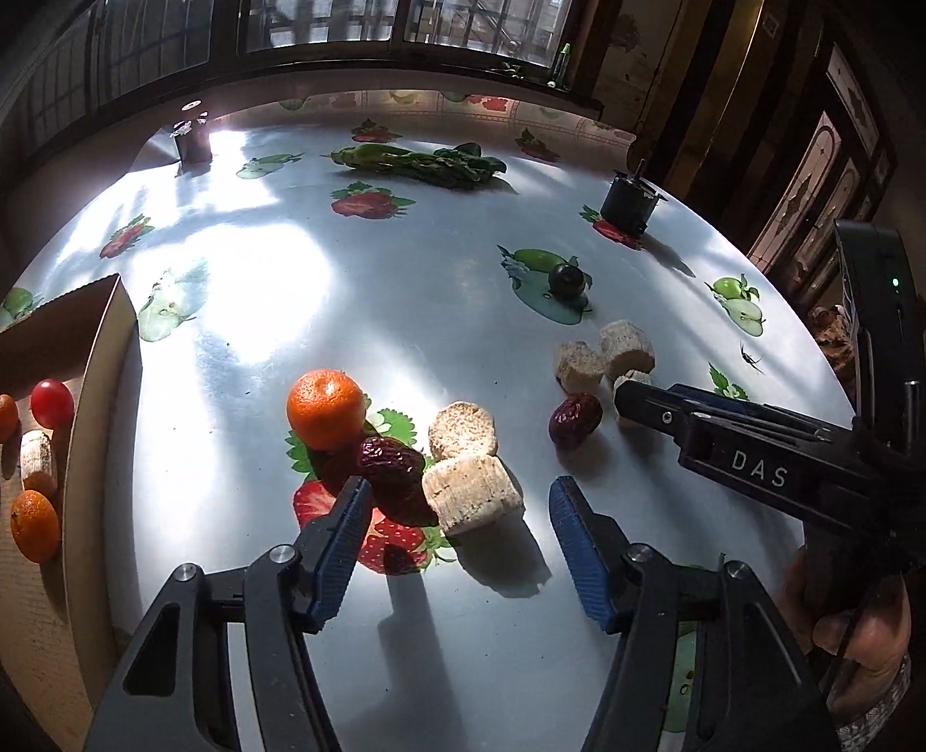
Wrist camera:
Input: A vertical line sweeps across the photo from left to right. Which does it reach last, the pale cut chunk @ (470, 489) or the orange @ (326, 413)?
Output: the pale cut chunk
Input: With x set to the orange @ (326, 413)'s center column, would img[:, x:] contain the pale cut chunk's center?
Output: yes
